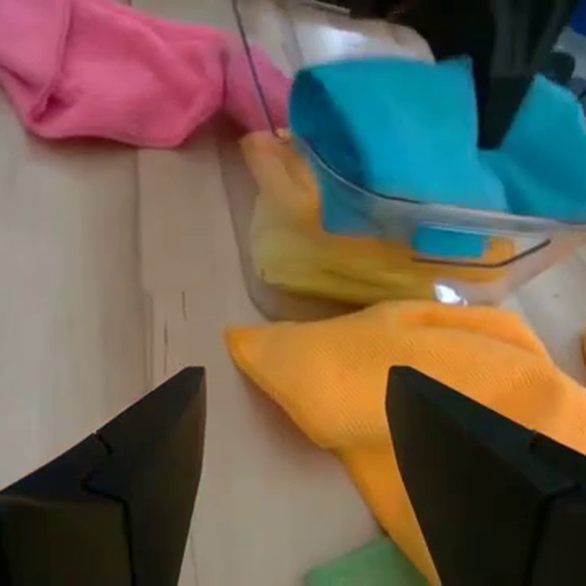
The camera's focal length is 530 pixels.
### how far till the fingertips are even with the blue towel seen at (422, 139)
About 15.3 cm.

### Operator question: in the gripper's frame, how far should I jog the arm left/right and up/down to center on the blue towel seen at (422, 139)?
Right by 6.5 cm and up by 3.8 cm.

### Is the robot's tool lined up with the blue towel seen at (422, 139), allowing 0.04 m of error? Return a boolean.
False

